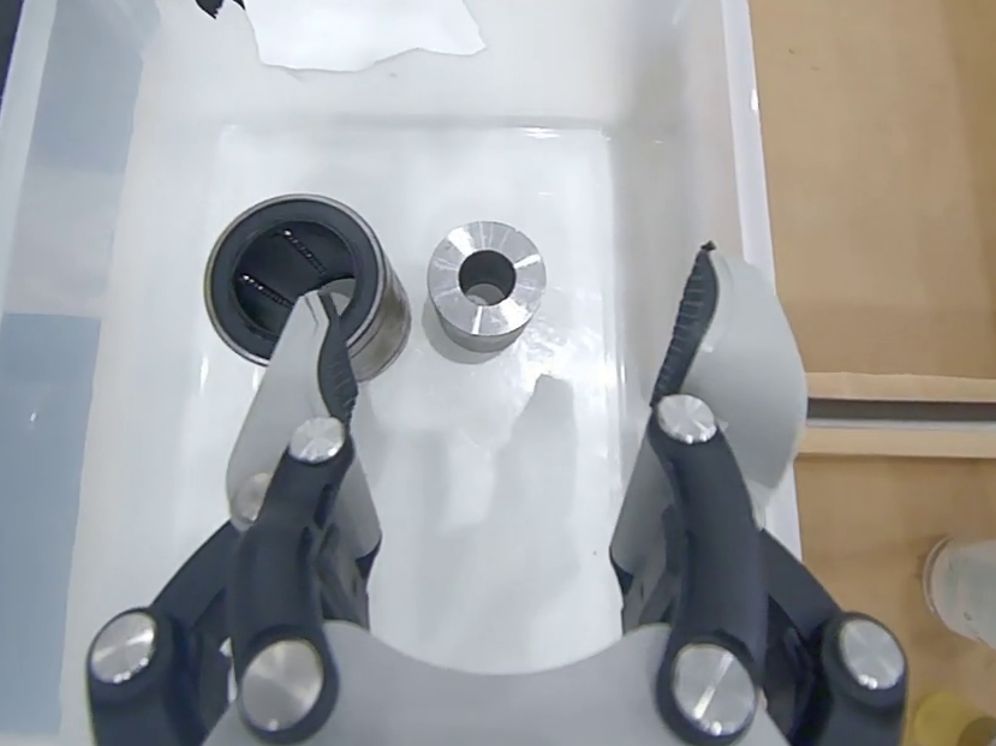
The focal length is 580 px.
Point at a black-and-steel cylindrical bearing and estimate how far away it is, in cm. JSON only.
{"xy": [234, 292], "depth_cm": 16.3}
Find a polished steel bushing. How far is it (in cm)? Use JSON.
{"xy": [445, 273], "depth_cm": 18.4}
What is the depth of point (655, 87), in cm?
21.2
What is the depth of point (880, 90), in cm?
26.4
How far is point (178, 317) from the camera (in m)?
0.224
